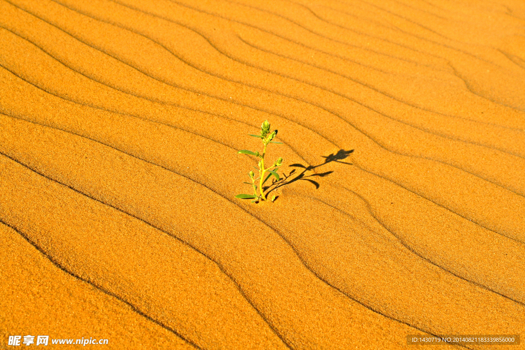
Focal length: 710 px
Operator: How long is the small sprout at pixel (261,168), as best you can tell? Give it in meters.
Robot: close to 0.14 meters
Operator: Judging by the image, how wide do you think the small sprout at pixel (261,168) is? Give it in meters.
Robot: Close to 0.08 meters.
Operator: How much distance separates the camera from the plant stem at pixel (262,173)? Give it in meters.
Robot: About 1.22 meters.
